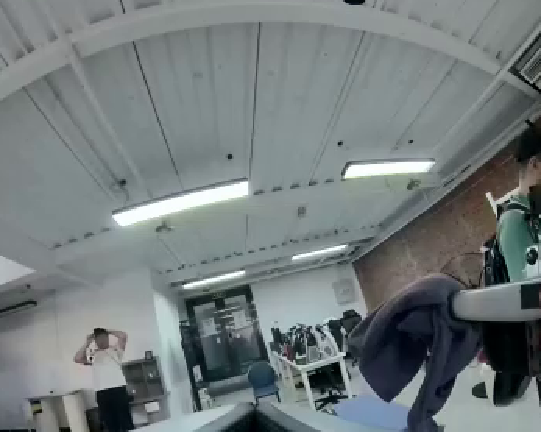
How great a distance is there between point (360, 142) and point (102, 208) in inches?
111.34

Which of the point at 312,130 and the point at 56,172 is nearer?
the point at 56,172

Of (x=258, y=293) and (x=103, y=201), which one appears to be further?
(x=258, y=293)

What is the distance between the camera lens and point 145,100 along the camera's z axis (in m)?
1.51

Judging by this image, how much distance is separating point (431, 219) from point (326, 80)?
3314 mm

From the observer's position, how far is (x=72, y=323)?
9.342ft

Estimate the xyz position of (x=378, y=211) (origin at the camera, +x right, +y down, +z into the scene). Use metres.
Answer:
(2.117, -0.163, 4.576)

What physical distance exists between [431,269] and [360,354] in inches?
182.72

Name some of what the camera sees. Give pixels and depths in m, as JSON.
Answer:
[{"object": "cloth", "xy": [412, 339], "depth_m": 0.207}]

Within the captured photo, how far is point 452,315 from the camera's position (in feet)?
0.55

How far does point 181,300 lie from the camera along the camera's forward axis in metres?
5.02

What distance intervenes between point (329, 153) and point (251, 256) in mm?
2677

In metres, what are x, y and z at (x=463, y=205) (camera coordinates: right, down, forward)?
(2.949, -0.345, 3.194)

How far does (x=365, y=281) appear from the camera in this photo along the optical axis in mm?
5501

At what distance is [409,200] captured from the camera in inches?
172.22

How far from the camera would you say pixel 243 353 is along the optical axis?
15.189 ft

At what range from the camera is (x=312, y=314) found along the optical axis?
4.94 metres

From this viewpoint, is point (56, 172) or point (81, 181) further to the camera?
point (81, 181)
